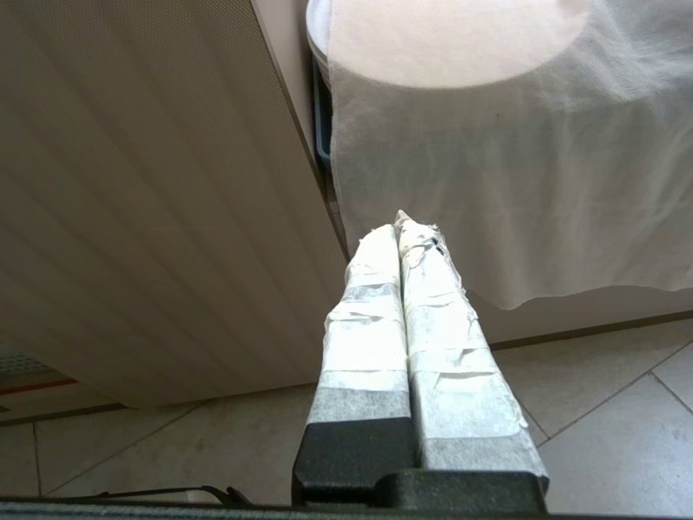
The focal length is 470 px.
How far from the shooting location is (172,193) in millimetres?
362

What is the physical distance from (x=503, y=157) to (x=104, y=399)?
71.3cm

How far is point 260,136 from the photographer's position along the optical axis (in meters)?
0.323

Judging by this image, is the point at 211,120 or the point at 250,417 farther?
the point at 250,417

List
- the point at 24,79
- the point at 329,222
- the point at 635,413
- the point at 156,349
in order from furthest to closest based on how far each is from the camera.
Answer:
the point at 635,413, the point at 156,349, the point at 329,222, the point at 24,79

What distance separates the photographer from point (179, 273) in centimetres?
45.0

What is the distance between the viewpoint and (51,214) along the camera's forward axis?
1.215 feet

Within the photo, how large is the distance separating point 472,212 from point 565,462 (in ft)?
1.378

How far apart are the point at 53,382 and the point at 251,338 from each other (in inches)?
15.90

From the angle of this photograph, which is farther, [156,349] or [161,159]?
[156,349]

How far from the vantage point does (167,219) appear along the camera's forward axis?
15.19 inches

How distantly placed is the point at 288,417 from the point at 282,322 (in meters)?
0.265

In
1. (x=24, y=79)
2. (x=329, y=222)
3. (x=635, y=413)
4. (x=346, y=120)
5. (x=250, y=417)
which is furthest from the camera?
(x=250, y=417)

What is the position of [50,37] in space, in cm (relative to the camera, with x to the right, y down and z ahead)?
(-16.2, -12.1, 25.6)

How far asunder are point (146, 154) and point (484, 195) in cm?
27.5

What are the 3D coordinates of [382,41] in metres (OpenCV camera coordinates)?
(0.030, -0.176, 0.373)

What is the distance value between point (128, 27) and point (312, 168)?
151 millimetres

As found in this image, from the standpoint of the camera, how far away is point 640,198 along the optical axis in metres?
0.428

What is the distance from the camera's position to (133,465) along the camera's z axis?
754mm

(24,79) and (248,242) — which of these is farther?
(248,242)

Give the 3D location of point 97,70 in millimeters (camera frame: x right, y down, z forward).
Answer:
(-145, -110, 273)

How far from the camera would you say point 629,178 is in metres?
0.409

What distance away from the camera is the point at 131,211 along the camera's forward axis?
0.375 m
